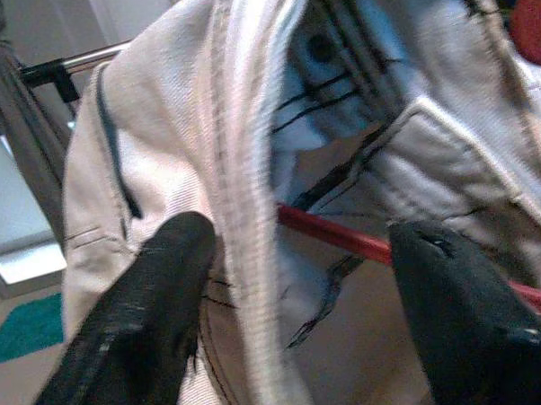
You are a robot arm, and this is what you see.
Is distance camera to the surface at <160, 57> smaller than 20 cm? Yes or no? yes
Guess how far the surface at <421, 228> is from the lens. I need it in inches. Around 3.5 in.
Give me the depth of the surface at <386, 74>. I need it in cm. 9.7 cm.
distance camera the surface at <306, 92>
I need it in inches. Maybe 4.0 in.
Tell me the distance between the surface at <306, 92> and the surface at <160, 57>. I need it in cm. It comes to 4.2 cm.
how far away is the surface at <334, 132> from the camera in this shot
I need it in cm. I'd say 10.8 cm.
